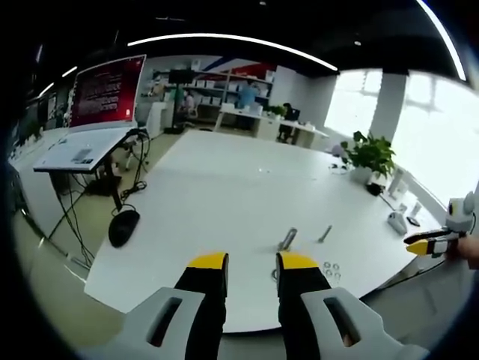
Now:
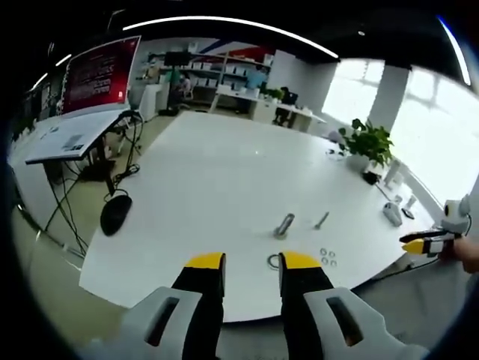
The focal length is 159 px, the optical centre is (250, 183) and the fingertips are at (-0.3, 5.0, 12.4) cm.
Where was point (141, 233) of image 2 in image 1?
[147, 246]
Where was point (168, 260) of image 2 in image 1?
[174, 272]
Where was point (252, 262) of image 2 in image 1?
[254, 275]
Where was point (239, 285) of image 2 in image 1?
[241, 296]
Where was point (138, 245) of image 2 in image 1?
[144, 257]
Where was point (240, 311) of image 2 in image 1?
[242, 322]
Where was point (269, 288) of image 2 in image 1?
[271, 299]
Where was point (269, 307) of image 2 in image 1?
[269, 318]
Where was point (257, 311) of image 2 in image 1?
[258, 322]
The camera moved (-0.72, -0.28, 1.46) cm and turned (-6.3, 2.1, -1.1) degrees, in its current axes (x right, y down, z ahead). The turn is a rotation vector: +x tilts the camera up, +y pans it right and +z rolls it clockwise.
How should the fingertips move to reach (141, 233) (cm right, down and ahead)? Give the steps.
Same point in image 1: (147, 246)
Lens distortion: too large to triangulate
Depth by eye: about 25.9 cm
Right of the camera: about -22.6 cm
Down from the camera: about 10.4 cm
Offset = (right, down, depth) - fingertips = (-22.6, 10.4, 25.9) - (-0.3, 5.0, 12.4) = (-22.3, 5.4, 13.5) cm
Is that point where the fingertips would close? no
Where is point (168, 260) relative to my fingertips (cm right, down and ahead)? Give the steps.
Same point in image 1: (174, 272)
Lens distortion: too large to triangulate
Depth by eye: about 23.9 cm
Right of the camera: about -15.0 cm
Down from the camera: about 14.2 cm
Offset = (right, down, depth) - fingertips = (-15.0, 14.2, 23.9) - (-0.3, 5.0, 12.4) = (-14.7, 9.2, 11.5) cm
Is that point where the fingertips would close? no
